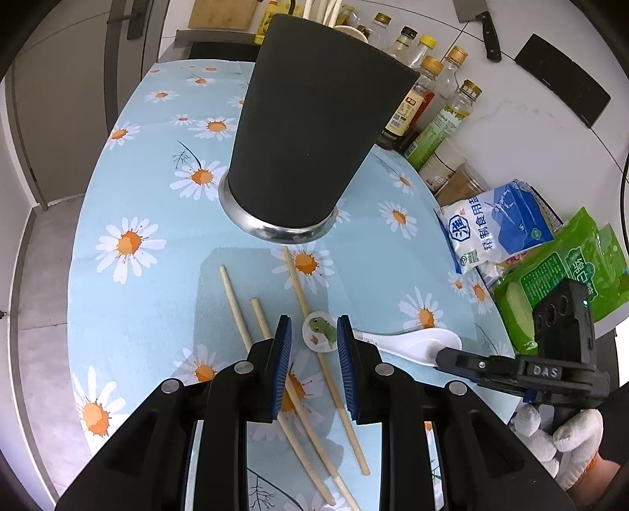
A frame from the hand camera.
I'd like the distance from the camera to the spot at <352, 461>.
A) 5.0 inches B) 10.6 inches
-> A)
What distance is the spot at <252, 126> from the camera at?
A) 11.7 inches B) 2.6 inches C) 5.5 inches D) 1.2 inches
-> C)
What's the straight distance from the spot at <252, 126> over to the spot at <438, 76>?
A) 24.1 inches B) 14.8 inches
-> B)
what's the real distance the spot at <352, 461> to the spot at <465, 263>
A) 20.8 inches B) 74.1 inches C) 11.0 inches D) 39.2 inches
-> C)
